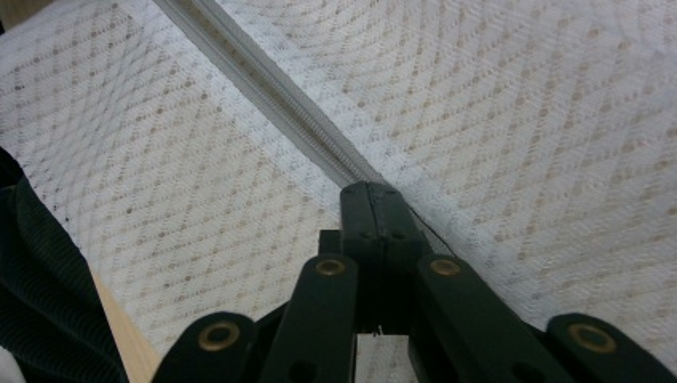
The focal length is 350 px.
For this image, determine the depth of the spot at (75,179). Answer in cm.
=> About 13.0 cm
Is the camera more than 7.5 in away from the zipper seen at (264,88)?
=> No
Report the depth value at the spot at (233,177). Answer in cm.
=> About 11.1 cm
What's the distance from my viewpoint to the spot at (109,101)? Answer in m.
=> About 0.136 m
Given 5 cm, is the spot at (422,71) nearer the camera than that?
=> No
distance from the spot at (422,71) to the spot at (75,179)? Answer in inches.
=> About 5.3 in
